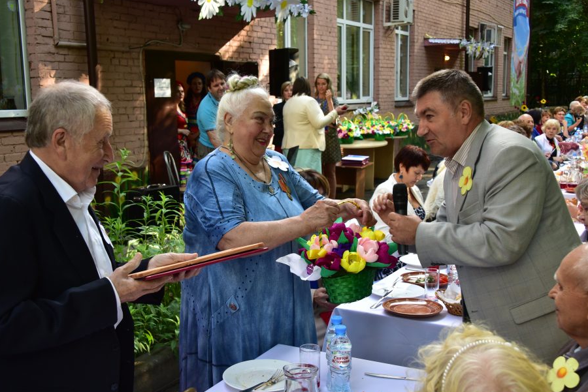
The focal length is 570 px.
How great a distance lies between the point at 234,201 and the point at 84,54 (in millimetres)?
5616

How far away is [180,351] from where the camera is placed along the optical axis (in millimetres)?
2784

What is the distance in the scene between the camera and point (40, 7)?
6.67 metres

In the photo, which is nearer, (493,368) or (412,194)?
(493,368)

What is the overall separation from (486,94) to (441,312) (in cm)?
2153

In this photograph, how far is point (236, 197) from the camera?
259 cm

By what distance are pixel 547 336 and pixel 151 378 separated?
108 inches

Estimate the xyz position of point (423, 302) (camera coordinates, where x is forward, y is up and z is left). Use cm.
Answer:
(328, -62, -75)

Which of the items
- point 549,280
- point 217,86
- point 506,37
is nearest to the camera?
point 549,280

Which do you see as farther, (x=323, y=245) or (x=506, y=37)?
(x=506, y=37)

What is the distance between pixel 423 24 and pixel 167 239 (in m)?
14.1

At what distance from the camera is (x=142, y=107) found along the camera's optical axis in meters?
8.26

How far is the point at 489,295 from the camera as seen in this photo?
7.88ft

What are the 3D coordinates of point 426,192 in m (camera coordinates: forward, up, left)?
(11.21, 0.08, -2.61)

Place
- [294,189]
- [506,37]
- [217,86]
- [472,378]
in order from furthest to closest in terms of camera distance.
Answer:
1. [506,37]
2. [217,86]
3. [294,189]
4. [472,378]

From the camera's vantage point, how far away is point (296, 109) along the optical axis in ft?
26.8

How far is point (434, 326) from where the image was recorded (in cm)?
302

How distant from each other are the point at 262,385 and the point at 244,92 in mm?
1349

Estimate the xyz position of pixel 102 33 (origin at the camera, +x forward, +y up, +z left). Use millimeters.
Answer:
(7503, 2177, 2557)

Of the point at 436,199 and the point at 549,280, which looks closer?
the point at 549,280

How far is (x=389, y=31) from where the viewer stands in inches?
598

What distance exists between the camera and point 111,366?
1.88 m

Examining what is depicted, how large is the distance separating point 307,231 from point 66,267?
1.19 m
